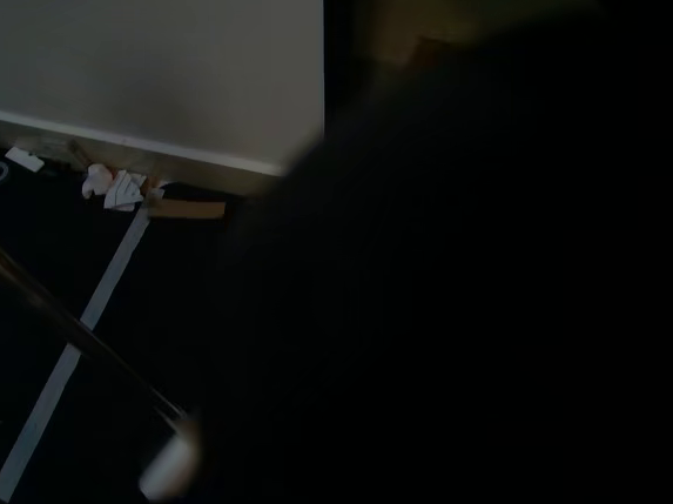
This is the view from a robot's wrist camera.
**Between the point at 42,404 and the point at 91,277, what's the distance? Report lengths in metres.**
0.201

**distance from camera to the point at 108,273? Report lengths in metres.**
0.786

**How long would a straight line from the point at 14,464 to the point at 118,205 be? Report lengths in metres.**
0.418

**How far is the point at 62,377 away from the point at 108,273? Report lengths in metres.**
0.173

